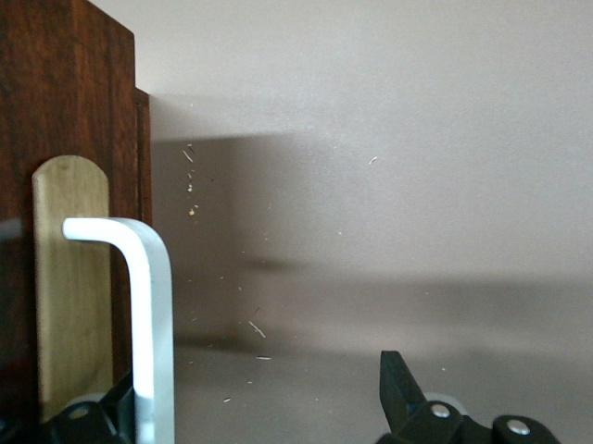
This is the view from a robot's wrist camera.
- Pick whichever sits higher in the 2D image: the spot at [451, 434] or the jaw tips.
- In the 2D image, the jaw tips appear higher than the spot at [451, 434].
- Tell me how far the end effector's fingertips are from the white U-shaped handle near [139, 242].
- The gap is 8.6 cm.
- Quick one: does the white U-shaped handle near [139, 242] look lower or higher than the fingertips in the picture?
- In the picture, the white U-shaped handle near [139, 242] appears higher than the fingertips.
